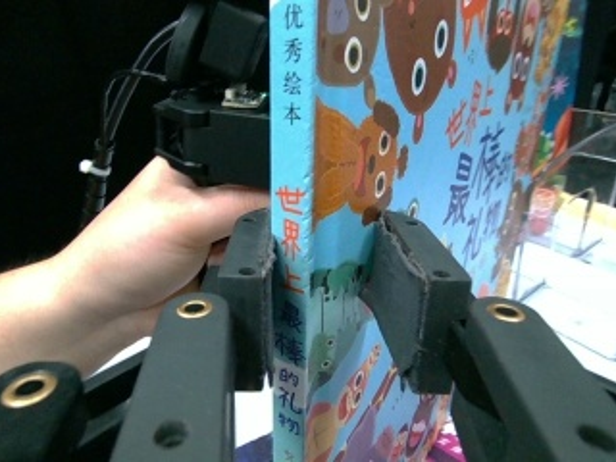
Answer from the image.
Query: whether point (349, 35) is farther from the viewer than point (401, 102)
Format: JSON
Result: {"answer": false}
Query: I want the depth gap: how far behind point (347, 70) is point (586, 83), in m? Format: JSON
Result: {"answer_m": 1.251}
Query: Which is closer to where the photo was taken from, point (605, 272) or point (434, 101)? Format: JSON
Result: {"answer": "point (434, 101)"}
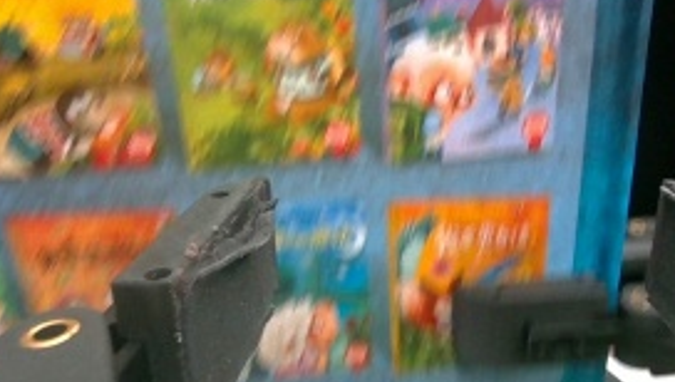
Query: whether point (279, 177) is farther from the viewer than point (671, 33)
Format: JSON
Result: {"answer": false}
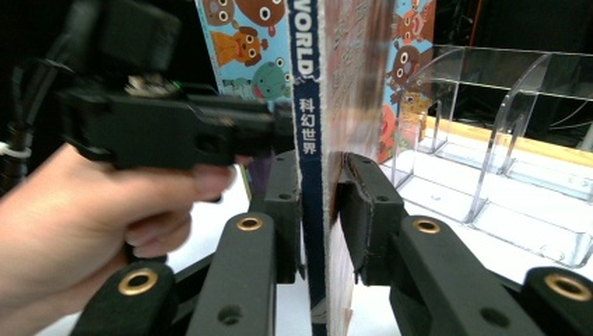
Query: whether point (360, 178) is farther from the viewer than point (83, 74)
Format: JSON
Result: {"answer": false}
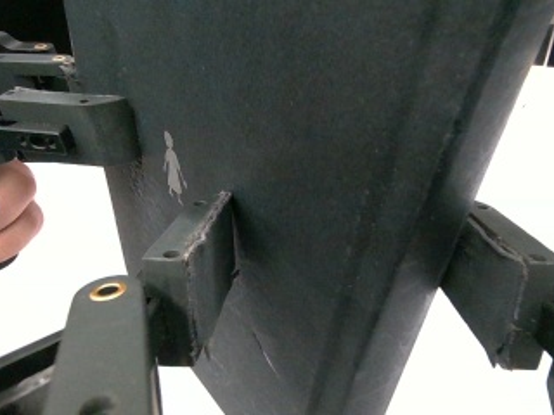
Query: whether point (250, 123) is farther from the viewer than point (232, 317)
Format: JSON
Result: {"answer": false}
